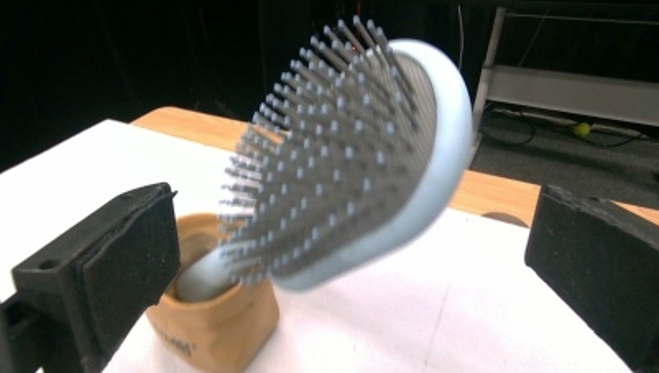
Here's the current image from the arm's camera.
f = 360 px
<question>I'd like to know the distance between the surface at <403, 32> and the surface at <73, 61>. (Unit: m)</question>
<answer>1.25 m</answer>
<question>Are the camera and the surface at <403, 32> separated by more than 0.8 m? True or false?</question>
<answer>true</answer>
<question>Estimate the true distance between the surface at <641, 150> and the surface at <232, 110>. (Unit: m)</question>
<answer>Straight line: 1.86 m.</answer>
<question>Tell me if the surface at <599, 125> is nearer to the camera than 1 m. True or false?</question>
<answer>false</answer>
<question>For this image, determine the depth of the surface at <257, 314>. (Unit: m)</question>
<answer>Around 0.21 m.</answer>
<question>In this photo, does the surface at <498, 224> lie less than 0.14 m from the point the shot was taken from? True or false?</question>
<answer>false</answer>
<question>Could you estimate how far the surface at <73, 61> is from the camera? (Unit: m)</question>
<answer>Around 1.08 m.</answer>
